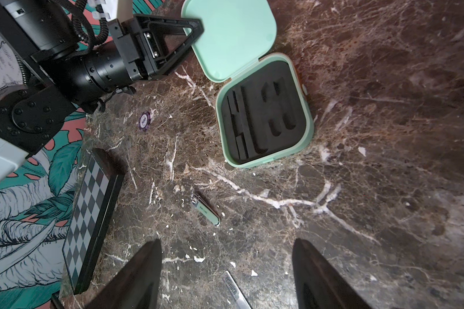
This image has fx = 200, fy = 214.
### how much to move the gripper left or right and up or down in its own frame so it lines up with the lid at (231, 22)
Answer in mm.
6 mm right, then 101 mm up

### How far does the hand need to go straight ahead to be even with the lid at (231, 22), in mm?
195 mm

